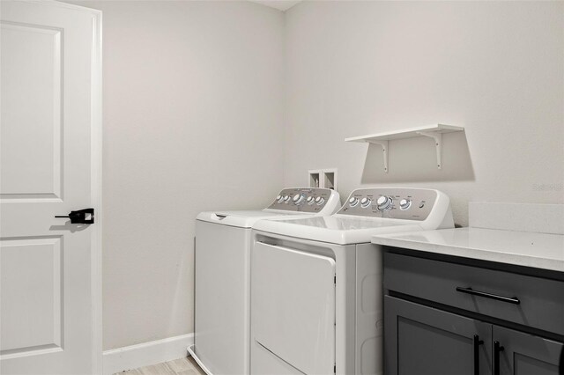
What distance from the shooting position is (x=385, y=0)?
2.17 m

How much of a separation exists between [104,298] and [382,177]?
1719 millimetres

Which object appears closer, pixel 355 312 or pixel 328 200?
pixel 355 312

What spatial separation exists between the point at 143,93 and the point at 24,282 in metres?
1.22

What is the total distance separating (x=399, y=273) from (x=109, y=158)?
5.75ft

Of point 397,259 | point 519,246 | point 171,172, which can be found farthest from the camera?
point 171,172

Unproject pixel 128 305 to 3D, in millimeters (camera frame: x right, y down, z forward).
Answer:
(-911, 697, 2369)

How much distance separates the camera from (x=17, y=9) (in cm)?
204

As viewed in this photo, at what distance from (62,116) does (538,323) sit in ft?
7.47

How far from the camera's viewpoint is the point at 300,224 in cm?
162

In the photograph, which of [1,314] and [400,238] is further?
[1,314]

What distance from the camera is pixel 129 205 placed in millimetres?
2371

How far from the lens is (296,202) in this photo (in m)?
2.49

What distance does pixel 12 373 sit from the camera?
2.05 m

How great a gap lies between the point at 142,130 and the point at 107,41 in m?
0.53

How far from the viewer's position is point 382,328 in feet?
4.76

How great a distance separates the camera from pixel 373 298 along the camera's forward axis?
144 centimetres

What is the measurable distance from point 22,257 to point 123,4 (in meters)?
1.52

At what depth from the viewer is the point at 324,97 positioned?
259cm

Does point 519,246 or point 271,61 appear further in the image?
point 271,61

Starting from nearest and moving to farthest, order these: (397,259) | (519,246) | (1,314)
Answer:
1. (519,246)
2. (397,259)
3. (1,314)

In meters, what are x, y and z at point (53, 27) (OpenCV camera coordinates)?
(-1.21, -0.85, 2.12)

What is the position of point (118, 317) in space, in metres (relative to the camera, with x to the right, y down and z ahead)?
(-0.96, 0.76, 2.34)
